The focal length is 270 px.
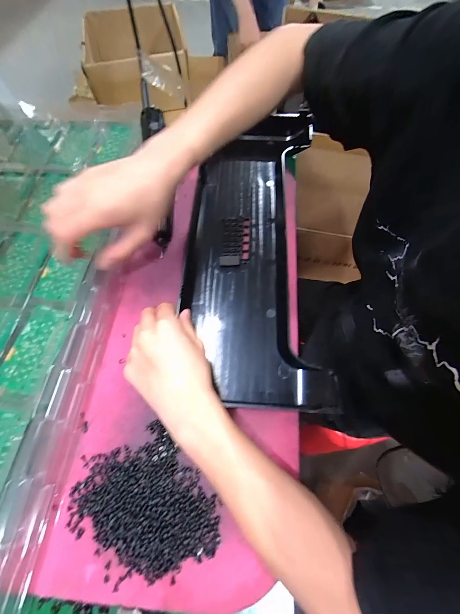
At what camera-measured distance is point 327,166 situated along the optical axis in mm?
586

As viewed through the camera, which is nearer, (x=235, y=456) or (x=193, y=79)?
(x=235, y=456)

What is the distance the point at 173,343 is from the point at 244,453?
118 millimetres

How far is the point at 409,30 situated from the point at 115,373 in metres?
0.453

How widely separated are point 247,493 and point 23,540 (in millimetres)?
209

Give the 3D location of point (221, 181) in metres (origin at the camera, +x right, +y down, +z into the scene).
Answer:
(-0.014, -0.215, 0.457)

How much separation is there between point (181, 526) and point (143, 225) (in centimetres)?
30.2

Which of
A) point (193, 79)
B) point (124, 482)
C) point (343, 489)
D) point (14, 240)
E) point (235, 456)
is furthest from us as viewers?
point (193, 79)

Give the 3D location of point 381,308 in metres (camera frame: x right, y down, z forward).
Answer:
(0.285, 0.003, 0.503)

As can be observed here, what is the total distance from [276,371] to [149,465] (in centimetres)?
17.5

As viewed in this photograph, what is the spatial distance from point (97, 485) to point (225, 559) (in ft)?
0.480

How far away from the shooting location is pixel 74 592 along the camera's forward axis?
247 mm

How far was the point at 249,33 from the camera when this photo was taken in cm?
103.5

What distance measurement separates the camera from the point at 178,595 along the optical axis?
9.57 inches

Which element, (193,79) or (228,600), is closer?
(228,600)

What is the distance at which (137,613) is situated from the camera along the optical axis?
242 millimetres

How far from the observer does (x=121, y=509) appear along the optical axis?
0.866 feet

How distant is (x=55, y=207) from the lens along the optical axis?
0.256m

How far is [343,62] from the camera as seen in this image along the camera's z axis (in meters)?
0.264

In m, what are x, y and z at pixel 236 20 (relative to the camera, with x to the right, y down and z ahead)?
(0.026, -1.181, 1.101)

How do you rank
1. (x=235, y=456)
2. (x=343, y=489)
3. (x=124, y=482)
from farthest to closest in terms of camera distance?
(x=343, y=489) → (x=124, y=482) → (x=235, y=456)

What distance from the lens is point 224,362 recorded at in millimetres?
329

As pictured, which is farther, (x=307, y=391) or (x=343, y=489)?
(x=343, y=489)
